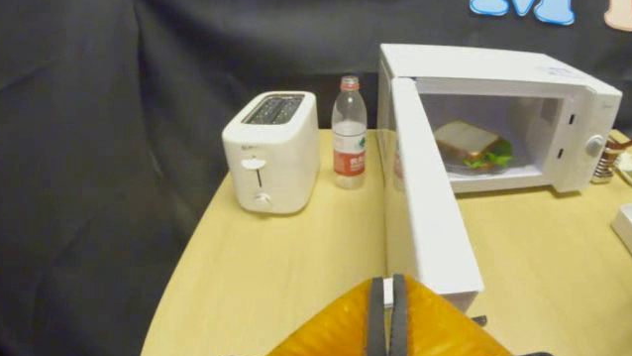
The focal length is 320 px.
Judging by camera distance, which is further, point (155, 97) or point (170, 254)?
point (170, 254)

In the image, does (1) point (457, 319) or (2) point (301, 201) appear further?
(2) point (301, 201)

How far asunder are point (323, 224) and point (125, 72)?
2.112ft

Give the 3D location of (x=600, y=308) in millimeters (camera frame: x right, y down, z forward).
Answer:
(388, 245, 284)

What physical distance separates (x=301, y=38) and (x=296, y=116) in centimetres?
31.0

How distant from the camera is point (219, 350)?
0.332m

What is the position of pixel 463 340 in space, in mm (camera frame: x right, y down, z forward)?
(44, 64, 85)

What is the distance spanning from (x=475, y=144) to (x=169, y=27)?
811 millimetres

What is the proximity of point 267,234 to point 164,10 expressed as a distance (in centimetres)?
67.5

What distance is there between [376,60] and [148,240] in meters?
0.840

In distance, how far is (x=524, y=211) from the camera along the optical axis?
50.8cm

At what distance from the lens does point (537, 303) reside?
335mm

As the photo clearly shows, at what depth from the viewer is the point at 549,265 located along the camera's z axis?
0.388m

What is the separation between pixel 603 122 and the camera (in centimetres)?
39.2

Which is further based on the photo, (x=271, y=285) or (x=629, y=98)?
(x=629, y=98)

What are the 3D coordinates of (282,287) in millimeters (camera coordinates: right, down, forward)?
(-53, 175, 426)

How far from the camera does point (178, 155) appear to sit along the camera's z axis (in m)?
0.906

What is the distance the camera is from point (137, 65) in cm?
70.4

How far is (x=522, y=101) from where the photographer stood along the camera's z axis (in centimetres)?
57.2

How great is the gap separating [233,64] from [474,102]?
1.965ft

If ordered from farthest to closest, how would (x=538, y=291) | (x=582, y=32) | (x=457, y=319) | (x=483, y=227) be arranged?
(x=582, y=32)
(x=483, y=227)
(x=538, y=291)
(x=457, y=319)

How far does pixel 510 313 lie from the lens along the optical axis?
33.4 centimetres

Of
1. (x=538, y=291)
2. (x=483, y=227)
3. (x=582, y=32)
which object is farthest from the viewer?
(x=582, y=32)
